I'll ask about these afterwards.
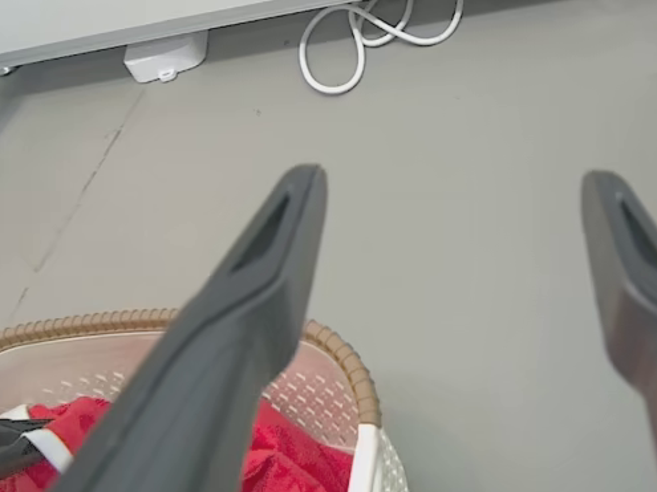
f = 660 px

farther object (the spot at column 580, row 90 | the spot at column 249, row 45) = the spot at column 249, row 45
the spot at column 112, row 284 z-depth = 65.7 cm
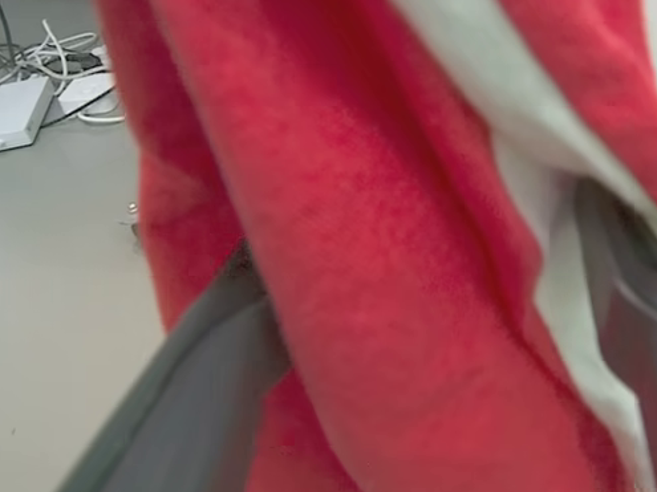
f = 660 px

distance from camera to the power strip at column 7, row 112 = 124.5 cm
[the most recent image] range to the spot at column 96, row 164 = 111.9 cm
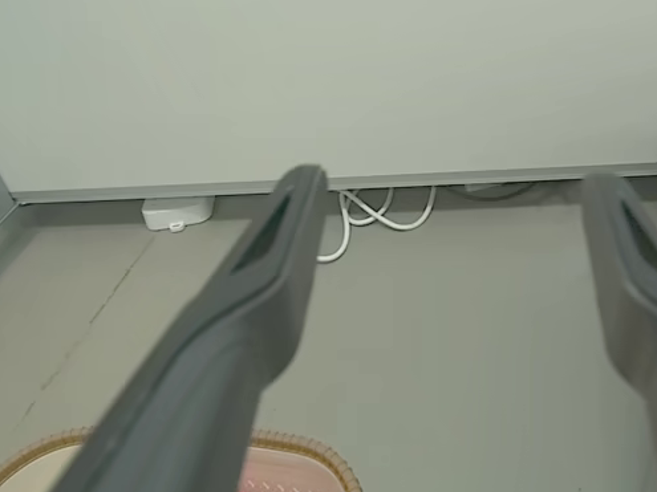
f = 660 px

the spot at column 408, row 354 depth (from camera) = 74.0 cm
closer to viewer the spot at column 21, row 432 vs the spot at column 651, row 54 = the spot at column 651, row 54
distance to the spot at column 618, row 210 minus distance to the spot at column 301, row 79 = -70.3 cm
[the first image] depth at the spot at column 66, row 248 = 71.1 cm
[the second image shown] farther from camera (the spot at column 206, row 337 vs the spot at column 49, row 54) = the spot at column 49, row 54
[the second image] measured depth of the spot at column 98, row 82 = 128.4 cm
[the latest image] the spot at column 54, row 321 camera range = 90.7 cm
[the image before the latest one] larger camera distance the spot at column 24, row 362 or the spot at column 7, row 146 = the spot at column 7, row 146
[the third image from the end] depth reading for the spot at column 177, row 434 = 7.1 cm
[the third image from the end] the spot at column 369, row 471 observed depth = 28.7 cm
